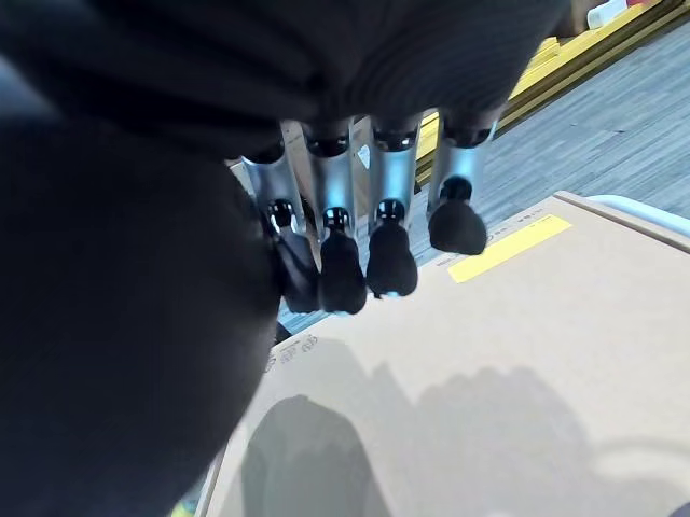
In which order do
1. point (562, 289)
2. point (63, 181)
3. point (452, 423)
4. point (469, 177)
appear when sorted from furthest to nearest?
point (562, 289), point (452, 423), point (469, 177), point (63, 181)

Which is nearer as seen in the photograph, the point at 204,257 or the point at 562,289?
the point at 204,257

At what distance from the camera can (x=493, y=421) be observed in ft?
0.750

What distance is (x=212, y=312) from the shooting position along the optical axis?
69 mm

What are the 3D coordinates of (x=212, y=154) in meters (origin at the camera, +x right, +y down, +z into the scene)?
(-0.022, -0.023, 0.064)

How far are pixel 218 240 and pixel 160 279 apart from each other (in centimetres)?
1.3

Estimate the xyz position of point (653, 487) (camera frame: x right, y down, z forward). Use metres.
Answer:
(0.162, 0.105, 0.165)

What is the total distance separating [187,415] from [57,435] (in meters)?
0.021

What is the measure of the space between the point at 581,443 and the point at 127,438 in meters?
0.236

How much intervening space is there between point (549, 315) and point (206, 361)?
28.4 cm

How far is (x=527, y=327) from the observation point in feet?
0.889

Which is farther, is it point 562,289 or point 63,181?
point 562,289

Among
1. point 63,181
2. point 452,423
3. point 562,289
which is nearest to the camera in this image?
point 63,181

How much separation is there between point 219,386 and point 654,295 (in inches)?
12.14

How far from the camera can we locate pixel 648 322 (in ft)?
0.753

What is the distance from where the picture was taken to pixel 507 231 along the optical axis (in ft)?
1.240

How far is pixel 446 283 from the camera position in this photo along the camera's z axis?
357mm

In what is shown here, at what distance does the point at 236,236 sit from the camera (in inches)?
2.82

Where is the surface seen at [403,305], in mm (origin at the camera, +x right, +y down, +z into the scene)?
(80, 31, 363)

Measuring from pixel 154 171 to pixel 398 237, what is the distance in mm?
69

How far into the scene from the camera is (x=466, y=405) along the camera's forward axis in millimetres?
247

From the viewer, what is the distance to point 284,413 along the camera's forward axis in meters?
0.335

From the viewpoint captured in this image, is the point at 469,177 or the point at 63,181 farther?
the point at 469,177
